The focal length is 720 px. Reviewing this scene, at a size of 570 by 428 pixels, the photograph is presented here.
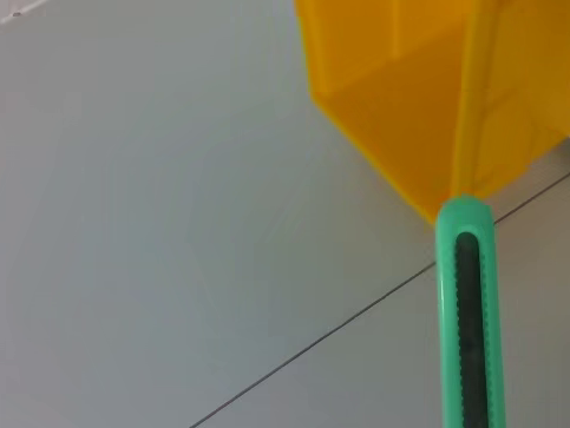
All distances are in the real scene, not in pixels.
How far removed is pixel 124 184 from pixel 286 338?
0.171 metres

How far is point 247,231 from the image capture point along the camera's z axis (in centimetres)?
47.6

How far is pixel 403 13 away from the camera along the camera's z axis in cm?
43.3

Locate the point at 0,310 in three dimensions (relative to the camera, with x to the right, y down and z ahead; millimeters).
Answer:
(-184, 63, 473)

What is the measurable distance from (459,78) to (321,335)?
0.180 m

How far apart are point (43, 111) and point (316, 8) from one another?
266 mm

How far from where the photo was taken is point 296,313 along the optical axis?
17.26 inches

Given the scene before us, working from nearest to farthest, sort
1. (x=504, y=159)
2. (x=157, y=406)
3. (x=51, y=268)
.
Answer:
(x=504, y=159)
(x=157, y=406)
(x=51, y=268)

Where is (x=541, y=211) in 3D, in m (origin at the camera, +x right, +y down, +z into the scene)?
(0.160, -0.001, 0.449)

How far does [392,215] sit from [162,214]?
0.513 feet

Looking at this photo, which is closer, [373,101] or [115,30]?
[373,101]

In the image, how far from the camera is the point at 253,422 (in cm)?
40.6

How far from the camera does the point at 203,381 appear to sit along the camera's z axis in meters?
0.425

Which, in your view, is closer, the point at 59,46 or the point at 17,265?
the point at 17,265

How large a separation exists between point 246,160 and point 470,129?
0.221m

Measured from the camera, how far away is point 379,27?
0.432 m

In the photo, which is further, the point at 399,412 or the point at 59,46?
the point at 59,46

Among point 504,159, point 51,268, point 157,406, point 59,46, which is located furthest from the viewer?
point 59,46

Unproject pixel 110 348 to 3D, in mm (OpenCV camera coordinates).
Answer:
(-107, 83, 446)

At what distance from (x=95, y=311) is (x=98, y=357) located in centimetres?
3.2

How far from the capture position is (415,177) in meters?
0.411

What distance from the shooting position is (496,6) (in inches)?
10.34

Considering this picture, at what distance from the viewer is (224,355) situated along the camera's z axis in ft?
1.415
